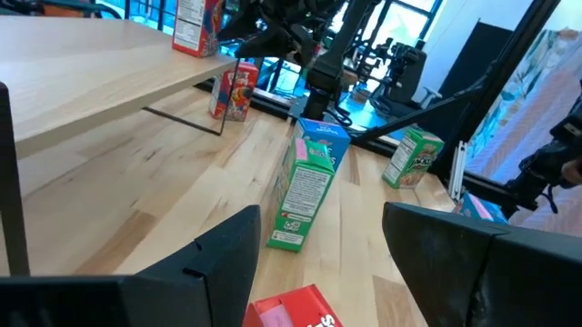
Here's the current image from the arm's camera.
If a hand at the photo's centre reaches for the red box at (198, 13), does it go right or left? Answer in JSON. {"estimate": "left"}
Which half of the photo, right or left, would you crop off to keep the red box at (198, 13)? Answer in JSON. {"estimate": "right"}
